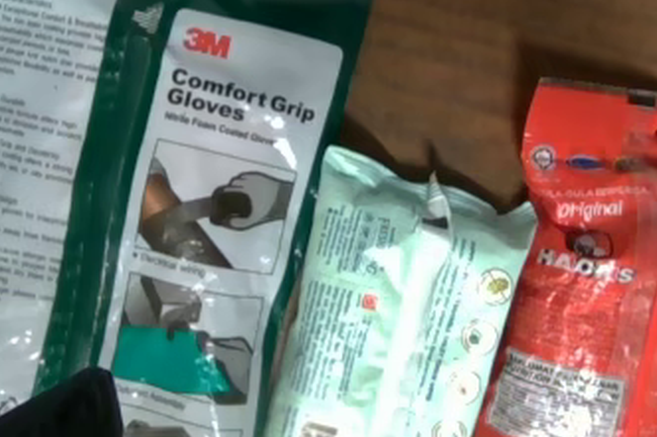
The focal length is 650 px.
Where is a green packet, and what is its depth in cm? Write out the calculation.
Pixel: (416, 254)
Edges: (294, 322), (489, 374)
Size in the image = √((489 - 294)² + (374 - 322)²) = 202 px
True size ≈ 7.2 cm
Depth = focal length × true size / size in the image = 650 × 7.2 / 202 = 23.2 cm
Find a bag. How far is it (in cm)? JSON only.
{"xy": [171, 6], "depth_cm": 22.7}
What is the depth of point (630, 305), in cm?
22.3
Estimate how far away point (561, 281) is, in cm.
22.6
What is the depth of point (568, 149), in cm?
23.1
